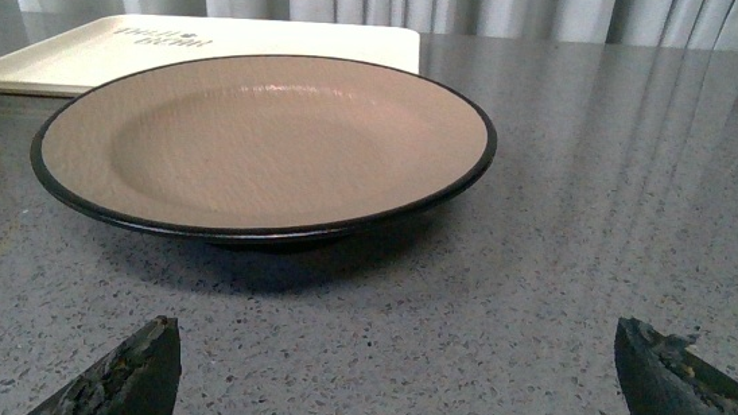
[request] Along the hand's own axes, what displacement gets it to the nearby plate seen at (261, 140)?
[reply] left by 56 mm; down by 51 mm; forward by 216 mm
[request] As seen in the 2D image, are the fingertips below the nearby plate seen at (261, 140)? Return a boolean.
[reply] true
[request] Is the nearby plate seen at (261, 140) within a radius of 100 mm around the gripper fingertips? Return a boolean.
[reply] false
